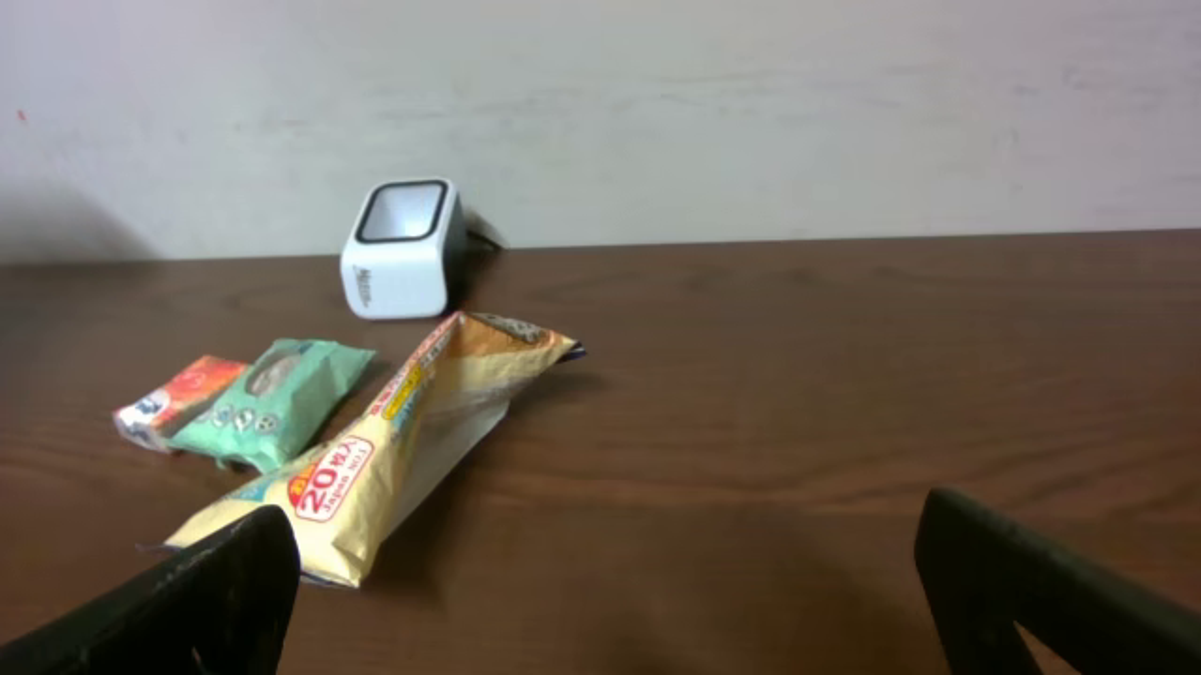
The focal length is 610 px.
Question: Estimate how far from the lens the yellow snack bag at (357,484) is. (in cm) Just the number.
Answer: 24.8

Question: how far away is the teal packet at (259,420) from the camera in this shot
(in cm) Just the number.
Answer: 35.9

